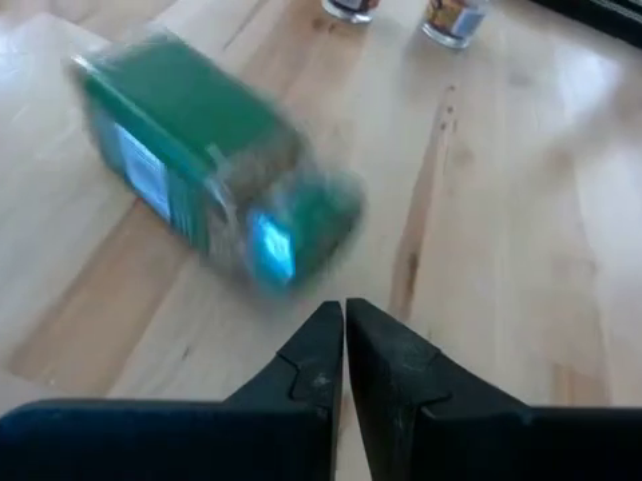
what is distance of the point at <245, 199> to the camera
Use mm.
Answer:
124mm
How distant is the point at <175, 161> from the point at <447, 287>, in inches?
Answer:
4.8in
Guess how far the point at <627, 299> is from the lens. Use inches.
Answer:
8.6in
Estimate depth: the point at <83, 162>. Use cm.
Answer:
16.8cm
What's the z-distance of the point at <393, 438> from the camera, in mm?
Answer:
68mm
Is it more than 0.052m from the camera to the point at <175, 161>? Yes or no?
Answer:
yes
